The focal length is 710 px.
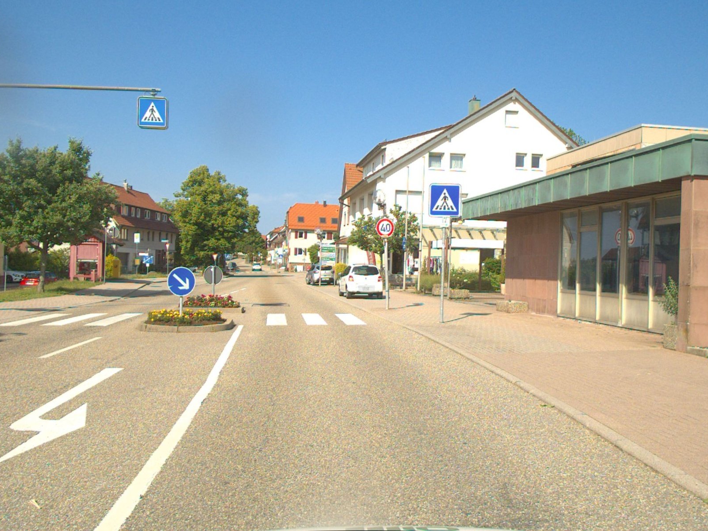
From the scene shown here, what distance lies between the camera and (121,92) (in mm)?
20203

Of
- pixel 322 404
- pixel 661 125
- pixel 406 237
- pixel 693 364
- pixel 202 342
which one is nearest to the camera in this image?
pixel 322 404

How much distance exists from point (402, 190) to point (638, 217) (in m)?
31.6

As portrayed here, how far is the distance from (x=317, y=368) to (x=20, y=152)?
2229 centimetres

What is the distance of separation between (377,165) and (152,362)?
137 feet

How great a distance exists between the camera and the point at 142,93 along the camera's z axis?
66.7 feet

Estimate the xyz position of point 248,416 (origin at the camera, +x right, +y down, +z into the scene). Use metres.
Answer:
(-1.05, 1.44, 7.15)

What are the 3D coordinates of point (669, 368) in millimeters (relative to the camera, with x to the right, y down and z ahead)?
(4515, 1412, 10181)

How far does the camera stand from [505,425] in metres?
6.81

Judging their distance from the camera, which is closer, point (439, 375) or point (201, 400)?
point (201, 400)

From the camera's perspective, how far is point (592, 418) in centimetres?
694

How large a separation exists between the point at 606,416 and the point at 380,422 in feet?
7.36

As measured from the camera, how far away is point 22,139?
28066 millimetres

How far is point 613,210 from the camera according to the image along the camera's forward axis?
17955 mm

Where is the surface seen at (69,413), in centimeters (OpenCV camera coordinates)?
(-283, 140, 716)

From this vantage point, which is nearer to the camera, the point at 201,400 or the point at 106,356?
the point at 201,400

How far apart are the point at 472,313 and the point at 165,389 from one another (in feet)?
44.5

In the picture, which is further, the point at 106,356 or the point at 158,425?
the point at 106,356

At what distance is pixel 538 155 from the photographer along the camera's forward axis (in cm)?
4867

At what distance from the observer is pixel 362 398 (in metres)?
8.18

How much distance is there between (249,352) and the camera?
1212 centimetres

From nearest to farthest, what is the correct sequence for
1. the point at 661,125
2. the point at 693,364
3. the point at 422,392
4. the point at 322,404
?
the point at 322,404, the point at 422,392, the point at 693,364, the point at 661,125

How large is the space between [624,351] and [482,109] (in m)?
37.2
